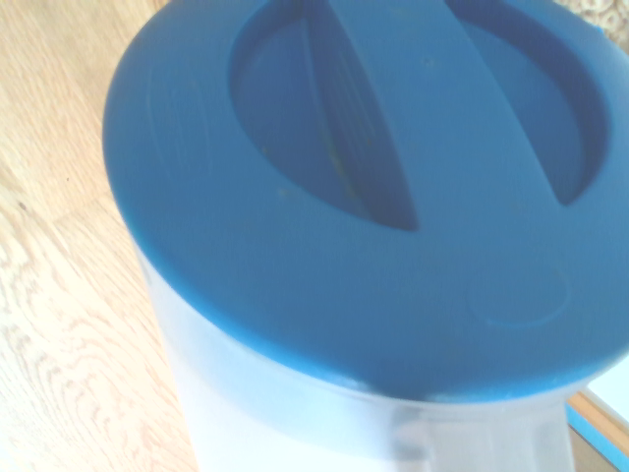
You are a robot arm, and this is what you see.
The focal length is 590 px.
[request] Looking at this photo, what's the depth of pixel (180,446)?
(A) 87.7 cm
(B) 151.7 cm
(C) 50.7 cm
[reply] C
